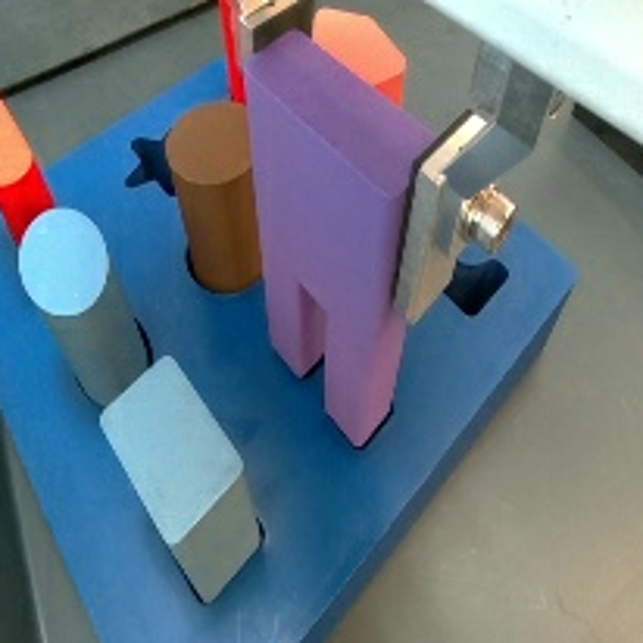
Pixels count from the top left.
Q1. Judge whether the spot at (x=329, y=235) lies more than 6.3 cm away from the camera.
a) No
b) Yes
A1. b

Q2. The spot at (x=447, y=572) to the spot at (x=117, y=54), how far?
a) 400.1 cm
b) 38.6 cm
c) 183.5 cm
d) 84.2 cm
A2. b

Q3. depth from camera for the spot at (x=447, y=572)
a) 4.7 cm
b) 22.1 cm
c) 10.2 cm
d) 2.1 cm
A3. b

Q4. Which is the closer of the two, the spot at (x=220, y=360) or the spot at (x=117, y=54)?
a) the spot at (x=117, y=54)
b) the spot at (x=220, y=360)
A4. b

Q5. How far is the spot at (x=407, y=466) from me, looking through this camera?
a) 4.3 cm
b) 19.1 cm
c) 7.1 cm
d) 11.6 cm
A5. b

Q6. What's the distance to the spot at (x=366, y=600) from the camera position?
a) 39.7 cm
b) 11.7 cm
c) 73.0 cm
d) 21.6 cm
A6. d

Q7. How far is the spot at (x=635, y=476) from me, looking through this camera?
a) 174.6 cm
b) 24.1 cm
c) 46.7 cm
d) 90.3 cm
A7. b

